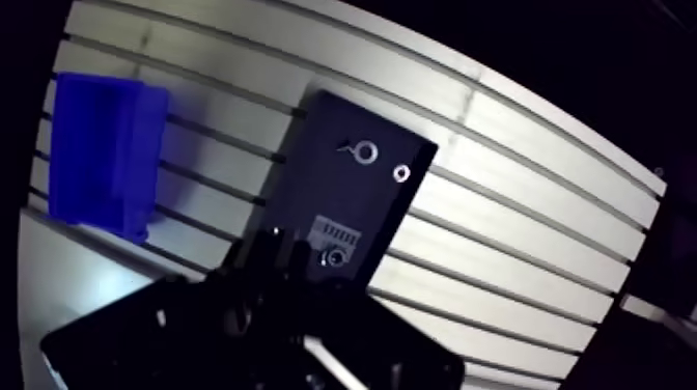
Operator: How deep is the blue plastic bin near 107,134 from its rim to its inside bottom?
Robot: 73 millimetres
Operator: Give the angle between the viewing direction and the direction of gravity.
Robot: 13 degrees
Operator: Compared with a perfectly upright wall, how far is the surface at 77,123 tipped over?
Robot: 8 degrees
